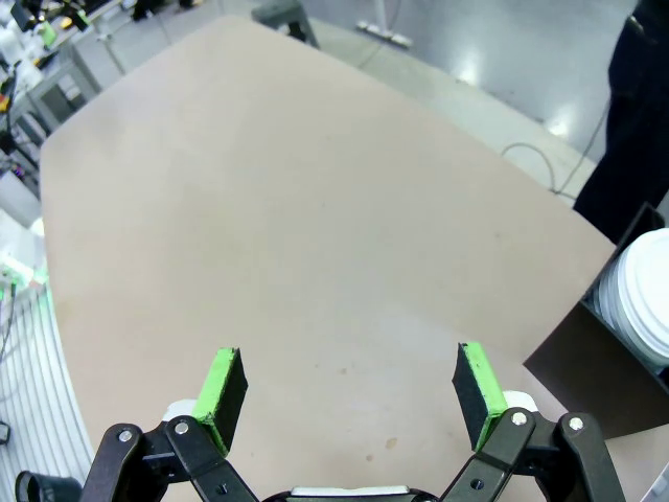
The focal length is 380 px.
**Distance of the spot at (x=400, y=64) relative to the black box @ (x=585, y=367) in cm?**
Roughly 217.8cm.

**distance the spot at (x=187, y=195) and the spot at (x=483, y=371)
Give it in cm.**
Roughly 48.1cm.

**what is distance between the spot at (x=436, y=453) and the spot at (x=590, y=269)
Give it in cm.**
Roughly 24.2cm.

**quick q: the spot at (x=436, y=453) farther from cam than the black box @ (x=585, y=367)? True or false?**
True.

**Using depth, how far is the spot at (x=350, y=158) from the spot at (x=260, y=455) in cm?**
Roughly 35.7cm.

